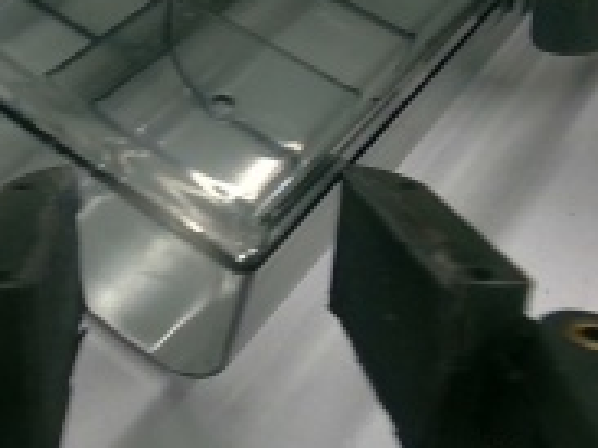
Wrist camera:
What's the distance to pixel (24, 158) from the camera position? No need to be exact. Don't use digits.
Eleven centimetres
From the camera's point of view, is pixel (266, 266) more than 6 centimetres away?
Yep
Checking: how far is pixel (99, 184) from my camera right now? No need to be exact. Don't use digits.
Ten centimetres
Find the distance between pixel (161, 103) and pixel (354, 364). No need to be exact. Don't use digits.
Eight centimetres
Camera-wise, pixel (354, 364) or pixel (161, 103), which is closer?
Pixel (354, 364)
